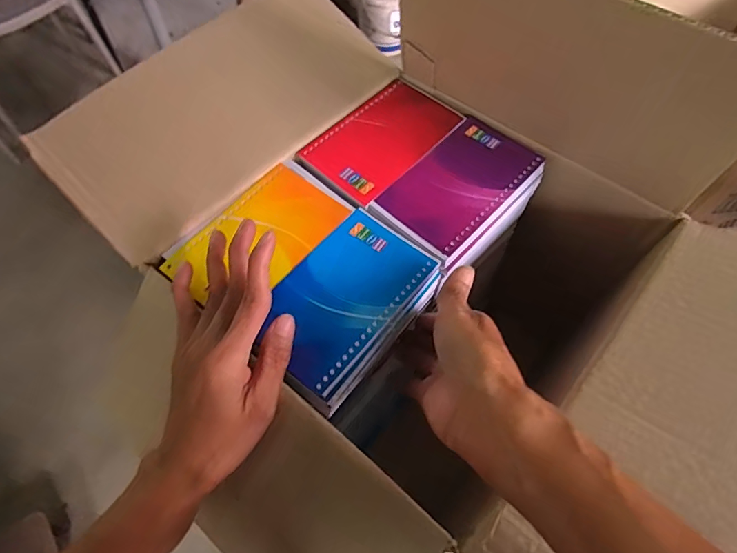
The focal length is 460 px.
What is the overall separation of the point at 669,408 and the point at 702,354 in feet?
0.153

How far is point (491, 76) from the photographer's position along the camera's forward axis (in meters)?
0.409

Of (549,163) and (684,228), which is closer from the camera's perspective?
(684,228)

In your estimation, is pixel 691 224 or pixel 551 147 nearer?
pixel 691 224

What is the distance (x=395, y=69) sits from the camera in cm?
45.4

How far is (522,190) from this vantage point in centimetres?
38.9

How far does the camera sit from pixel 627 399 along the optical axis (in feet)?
0.926

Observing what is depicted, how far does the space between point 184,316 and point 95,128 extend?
193mm

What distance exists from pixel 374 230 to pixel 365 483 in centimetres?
18.3

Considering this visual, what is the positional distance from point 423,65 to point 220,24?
0.606ft

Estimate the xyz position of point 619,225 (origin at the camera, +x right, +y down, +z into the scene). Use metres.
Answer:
(0.222, -0.046, 0.405)

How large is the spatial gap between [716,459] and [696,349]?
0.228 feet

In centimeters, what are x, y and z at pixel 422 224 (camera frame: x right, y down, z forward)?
(4.3, -4.2, 36.5)

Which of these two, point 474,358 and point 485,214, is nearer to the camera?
point 474,358

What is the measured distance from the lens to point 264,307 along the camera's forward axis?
0.278m

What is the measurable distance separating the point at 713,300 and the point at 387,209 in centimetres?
23.9

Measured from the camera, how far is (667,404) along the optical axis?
0.277 m

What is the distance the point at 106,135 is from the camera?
0.382 meters

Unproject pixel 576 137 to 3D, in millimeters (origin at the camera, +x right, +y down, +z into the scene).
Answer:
(180, -120, 396)

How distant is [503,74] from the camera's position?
0.404m

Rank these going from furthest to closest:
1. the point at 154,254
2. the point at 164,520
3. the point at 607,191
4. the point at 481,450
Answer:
1. the point at 607,191
2. the point at 154,254
3. the point at 164,520
4. the point at 481,450

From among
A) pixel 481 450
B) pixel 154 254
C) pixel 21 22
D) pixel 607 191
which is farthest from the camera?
pixel 21 22

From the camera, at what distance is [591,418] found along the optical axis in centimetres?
27.9
